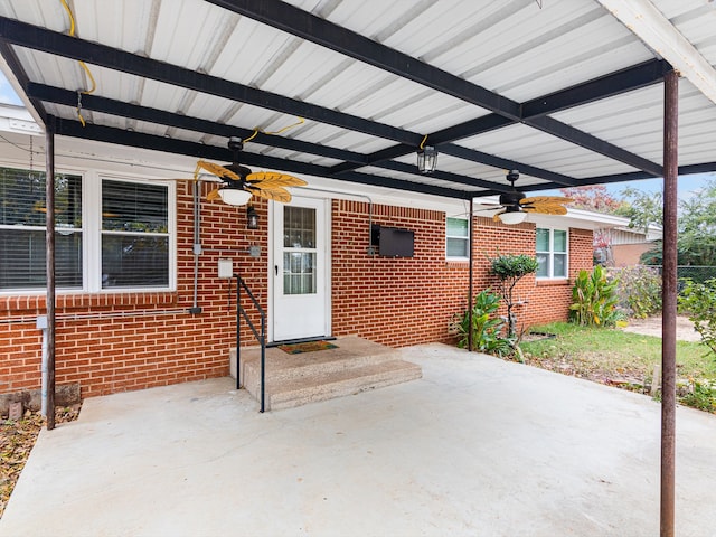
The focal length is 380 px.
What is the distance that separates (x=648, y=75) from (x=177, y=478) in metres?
4.05

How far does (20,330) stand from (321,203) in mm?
3728

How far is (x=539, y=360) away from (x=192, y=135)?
19.6 feet

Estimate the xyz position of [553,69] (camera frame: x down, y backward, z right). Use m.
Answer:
(-1.33, -2.54, 1.30)

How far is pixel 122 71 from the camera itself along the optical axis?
7.68 ft

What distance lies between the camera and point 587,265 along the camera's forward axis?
9859 mm

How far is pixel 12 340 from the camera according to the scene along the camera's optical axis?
3730 mm

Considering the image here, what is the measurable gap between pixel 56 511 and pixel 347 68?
332cm

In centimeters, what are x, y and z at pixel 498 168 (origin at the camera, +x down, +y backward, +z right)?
(-128, -484, 179)

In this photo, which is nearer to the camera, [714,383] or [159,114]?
[159,114]

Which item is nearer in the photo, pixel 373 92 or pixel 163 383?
pixel 373 92

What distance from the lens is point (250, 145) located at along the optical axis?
423cm

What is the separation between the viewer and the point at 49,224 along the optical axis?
129 inches

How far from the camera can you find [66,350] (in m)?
3.97

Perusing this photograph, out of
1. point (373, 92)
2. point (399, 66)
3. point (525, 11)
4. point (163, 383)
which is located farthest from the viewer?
point (163, 383)

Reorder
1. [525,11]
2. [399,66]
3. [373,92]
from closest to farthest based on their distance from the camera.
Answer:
[525,11]
[399,66]
[373,92]

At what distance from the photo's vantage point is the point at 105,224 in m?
4.15

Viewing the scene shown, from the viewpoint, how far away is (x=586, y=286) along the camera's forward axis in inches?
361

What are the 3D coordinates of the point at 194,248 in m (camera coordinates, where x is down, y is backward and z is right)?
(-0.23, -4.50, -1.94)

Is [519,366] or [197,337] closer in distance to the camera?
[197,337]

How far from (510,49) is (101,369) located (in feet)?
15.7

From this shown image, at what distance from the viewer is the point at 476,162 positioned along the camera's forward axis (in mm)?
4641

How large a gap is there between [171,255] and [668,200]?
4591 mm
